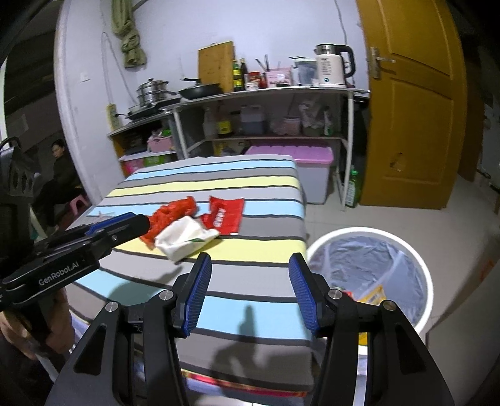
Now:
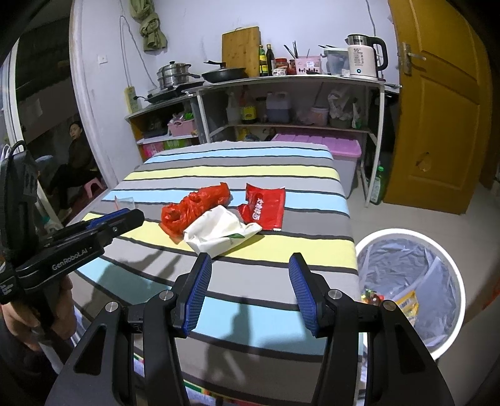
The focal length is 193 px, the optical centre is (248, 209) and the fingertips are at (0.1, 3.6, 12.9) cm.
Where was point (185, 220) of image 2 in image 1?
[157, 229]
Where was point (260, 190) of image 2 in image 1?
[222, 200]
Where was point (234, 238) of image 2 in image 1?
[195, 242]
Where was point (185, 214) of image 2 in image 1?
[157, 224]
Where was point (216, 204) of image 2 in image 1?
[183, 215]
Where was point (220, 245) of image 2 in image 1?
[184, 248]
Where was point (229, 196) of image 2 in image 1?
[196, 207]
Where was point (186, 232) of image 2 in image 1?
[157, 239]
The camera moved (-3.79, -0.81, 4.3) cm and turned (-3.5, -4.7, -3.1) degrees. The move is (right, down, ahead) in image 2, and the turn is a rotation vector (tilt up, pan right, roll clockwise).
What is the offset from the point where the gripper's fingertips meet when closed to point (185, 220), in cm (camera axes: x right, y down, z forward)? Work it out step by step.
Match in image 1: (157, 229)
Lens distortion: too large to triangulate
Depth by eye ≈ 25.6 cm
Right of the camera ≈ -8.8 cm
Down from the camera ≈ 1.5 cm
Offset = (right, down, depth) - fingertips = (-8.8, 1.5, 25.6) - (0.1, 3.6, 12.9) = (-8.9, -2.1, 12.7) cm
Is that point where the fingertips would close? no
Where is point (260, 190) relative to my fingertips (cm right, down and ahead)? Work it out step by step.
Match in image 1: (222, 200)
Lens distortion: small
Without the rotation = (222, 200) rotated by (3.5, 4.7, 3.1) degrees = (239, 187)
Parallax in x = 239 - 260 = -21 px
Pixels from centre = 239 - 248 = -9 px
Depth = (focal length · move right - pixels from centre · move ahead) / parallax = (193 · (-3.79) - (-9) · 4.3) / (-21) = (-731.47 - (-38.7)) / (-21) = -692.77 / (-21) = 33.0 cm
Right of the camera ≈ 2.0 cm
Down from the camera ≈ -3.4 cm
Offset = (right, down, depth) - fingertips = (2.0, -3.4, 33.0) - (0.1, 3.6, 12.9) = (1.9, -7.0, 20.1) cm
Is that point where the fingertips would close? no
